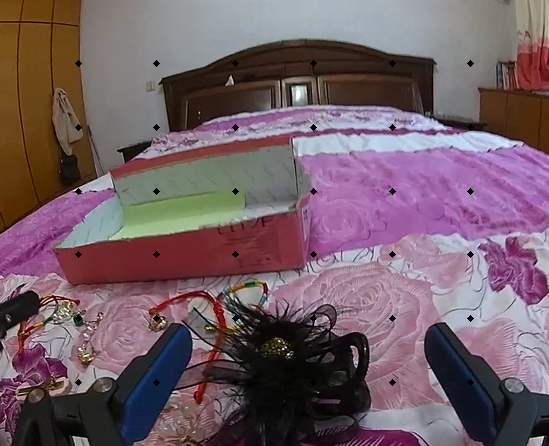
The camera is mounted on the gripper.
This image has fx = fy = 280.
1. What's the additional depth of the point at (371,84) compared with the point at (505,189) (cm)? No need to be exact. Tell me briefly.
Estimated 143 cm.
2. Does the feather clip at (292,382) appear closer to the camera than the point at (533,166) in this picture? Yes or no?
Yes
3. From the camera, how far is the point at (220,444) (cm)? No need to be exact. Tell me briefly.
Roughly 10 cm from the viewpoint.
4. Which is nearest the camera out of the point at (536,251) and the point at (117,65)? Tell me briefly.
It looks like the point at (536,251) is nearer.
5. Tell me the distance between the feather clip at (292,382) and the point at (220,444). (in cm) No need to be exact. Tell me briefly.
5 cm or so.
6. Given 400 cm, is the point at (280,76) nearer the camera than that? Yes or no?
Yes
